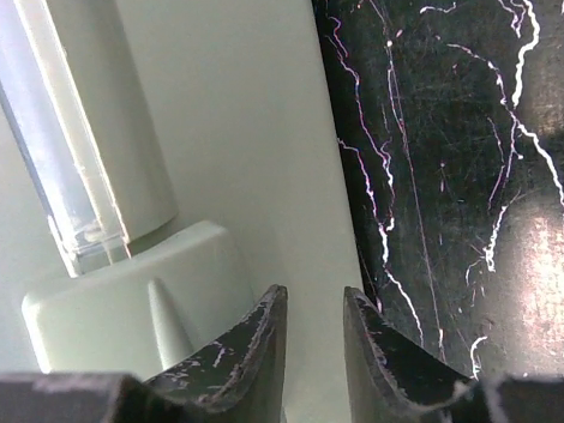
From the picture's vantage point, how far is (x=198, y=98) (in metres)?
0.145

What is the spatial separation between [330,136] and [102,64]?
0.095 meters

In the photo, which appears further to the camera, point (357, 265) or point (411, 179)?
point (357, 265)

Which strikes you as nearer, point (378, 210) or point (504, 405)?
point (504, 405)

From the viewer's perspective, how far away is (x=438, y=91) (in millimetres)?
164

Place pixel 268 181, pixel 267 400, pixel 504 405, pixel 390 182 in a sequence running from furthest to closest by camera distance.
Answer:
pixel 390 182, pixel 268 181, pixel 267 400, pixel 504 405

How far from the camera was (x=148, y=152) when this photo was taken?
0.132 meters

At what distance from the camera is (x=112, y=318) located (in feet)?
0.388

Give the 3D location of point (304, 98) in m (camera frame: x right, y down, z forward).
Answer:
(0.009, -0.042, 0.179)

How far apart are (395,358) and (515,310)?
0.352 feet

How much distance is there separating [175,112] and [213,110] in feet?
0.045

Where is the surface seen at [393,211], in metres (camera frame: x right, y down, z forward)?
(0.047, 0.000, 0.197)

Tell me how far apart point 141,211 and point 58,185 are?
2.1 centimetres

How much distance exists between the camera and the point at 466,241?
0.175 metres

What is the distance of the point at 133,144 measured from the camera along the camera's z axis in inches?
5.04

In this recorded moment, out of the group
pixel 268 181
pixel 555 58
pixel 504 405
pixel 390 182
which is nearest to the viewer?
pixel 504 405

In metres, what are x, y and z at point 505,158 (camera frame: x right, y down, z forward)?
(0.075, -0.018, 0.153)

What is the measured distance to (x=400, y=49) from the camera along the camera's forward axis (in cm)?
17.0

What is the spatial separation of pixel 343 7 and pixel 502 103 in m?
0.072

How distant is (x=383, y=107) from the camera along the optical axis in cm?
18.4

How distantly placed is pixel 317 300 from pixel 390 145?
6.8cm

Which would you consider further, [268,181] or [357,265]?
[357,265]

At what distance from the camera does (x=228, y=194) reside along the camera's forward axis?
153mm
